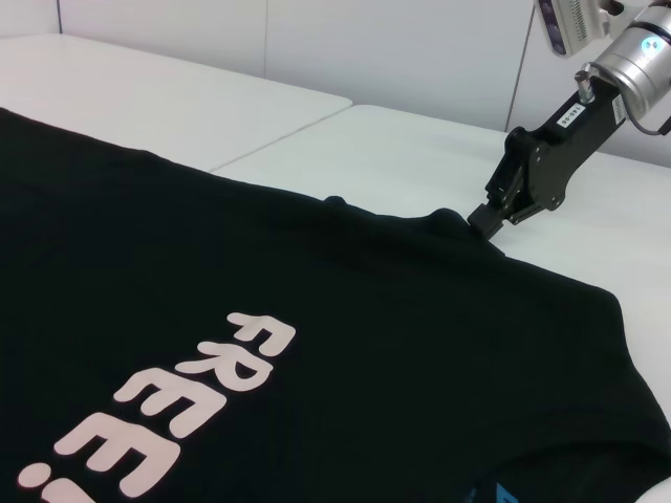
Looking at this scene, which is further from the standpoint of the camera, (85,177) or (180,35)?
(180,35)

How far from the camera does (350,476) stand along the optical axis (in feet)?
0.968

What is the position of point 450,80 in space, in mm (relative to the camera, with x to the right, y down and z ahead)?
(164, -236, 861)

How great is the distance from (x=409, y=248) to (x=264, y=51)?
1.892 feet

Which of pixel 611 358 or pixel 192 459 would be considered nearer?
pixel 192 459

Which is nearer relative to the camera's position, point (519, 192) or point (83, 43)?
point (519, 192)

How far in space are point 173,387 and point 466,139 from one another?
1.841ft

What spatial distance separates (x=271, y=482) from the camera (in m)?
0.288

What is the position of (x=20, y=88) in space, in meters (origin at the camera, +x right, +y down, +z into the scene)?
(-0.374, -0.203, 0.784)

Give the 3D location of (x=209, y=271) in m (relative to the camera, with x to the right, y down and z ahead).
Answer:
(-0.083, 0.012, 0.444)

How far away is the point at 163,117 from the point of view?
74.7cm

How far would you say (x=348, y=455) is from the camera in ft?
1.004

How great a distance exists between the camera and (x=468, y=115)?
869mm

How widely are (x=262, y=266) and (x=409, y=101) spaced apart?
20.44 inches

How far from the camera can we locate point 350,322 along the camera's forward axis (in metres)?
0.405

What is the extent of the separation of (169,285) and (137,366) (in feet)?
0.276

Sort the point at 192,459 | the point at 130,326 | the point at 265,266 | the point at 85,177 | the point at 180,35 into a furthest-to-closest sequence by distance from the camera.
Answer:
the point at 180,35, the point at 85,177, the point at 265,266, the point at 130,326, the point at 192,459

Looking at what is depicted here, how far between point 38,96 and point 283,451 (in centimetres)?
62.9

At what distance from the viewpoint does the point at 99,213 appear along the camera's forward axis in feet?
1.658

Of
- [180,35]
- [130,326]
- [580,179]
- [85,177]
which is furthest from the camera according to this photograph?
[180,35]

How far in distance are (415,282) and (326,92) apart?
55.7 centimetres

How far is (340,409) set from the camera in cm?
33.4

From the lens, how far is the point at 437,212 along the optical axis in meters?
0.542
